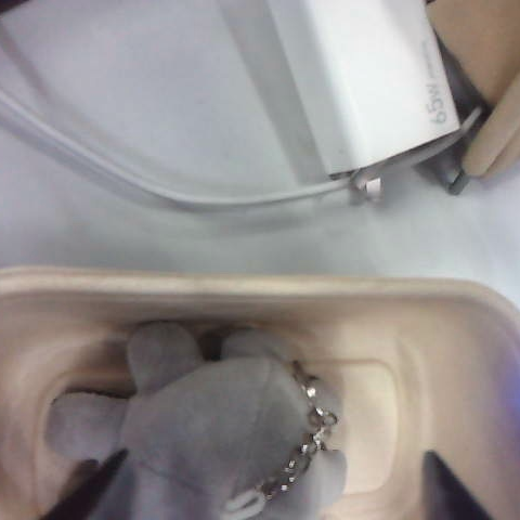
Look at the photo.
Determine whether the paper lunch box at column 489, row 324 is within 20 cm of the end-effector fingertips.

yes

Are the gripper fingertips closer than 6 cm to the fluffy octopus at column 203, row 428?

yes

